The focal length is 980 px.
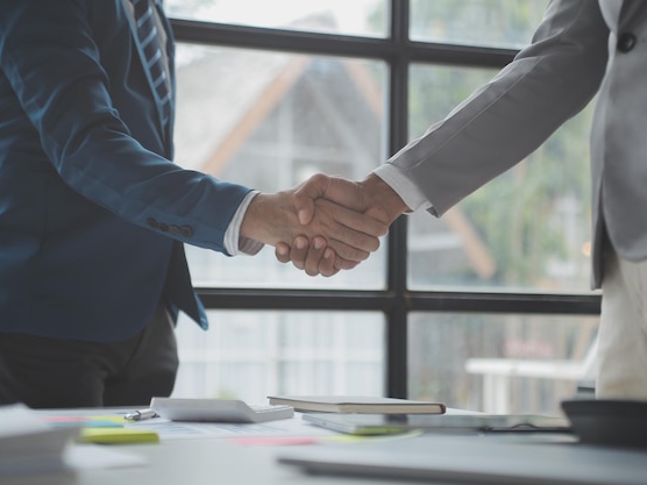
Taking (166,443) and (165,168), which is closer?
(166,443)

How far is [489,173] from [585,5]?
31 centimetres

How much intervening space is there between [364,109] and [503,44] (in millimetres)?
480

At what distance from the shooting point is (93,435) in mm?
1003

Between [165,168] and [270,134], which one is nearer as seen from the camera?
[165,168]

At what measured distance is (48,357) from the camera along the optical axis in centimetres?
170

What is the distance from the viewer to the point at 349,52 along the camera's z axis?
2.79 metres

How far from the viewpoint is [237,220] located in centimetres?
174

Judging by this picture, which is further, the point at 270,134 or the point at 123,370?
the point at 270,134

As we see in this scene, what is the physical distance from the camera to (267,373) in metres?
2.79

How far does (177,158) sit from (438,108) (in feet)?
2.57

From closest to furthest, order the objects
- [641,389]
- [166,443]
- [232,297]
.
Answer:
[166,443], [641,389], [232,297]

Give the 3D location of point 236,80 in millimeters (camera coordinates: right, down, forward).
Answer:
(-244, -455, 2765)

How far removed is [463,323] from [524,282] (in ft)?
0.79

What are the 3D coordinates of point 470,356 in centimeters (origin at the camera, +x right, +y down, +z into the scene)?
(44, 34, 294)

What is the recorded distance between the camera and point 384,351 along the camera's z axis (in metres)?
2.83

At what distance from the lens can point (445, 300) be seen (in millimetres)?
2818

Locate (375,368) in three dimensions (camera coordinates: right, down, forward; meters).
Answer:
(0.15, 0.36, 2.85)

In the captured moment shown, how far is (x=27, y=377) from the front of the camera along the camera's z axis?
1.69 metres

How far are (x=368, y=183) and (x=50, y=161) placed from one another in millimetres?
589

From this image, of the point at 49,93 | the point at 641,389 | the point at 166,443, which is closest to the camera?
the point at 166,443

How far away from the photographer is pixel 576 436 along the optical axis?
994 mm

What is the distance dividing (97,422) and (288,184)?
5.48 feet
